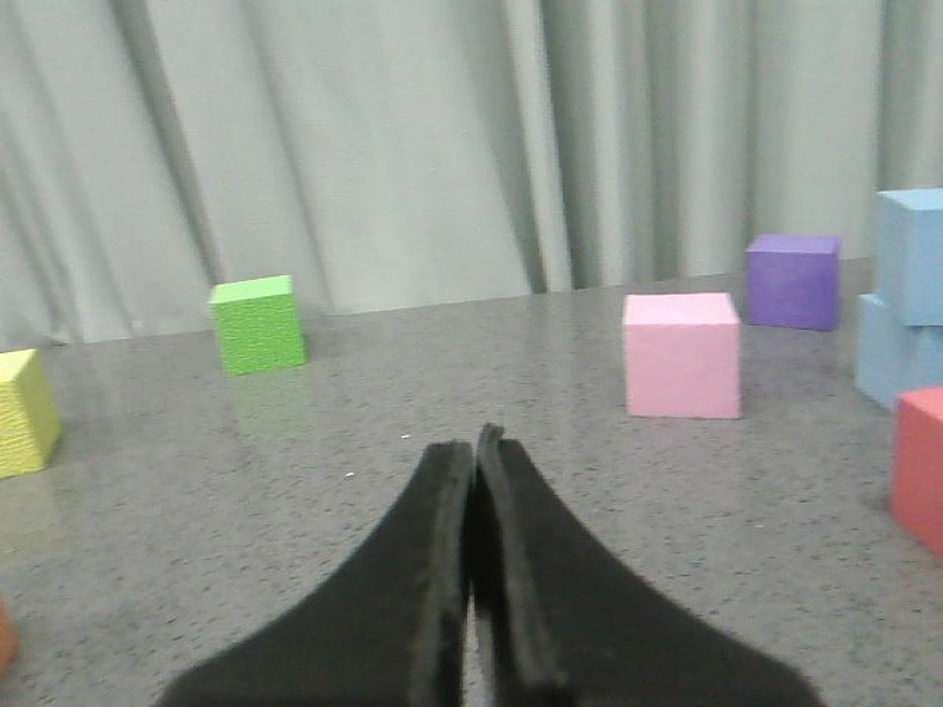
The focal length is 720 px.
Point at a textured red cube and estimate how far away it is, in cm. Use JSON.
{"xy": [918, 448], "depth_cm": 29.0}
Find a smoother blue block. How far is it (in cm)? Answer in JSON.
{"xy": [911, 212], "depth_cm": 35.6}
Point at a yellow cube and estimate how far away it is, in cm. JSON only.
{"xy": [31, 426], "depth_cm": 43.9}
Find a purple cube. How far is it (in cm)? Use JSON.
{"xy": [790, 268], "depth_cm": 54.2}
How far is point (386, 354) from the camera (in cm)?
57.9
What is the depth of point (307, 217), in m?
0.68
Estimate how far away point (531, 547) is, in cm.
8.2
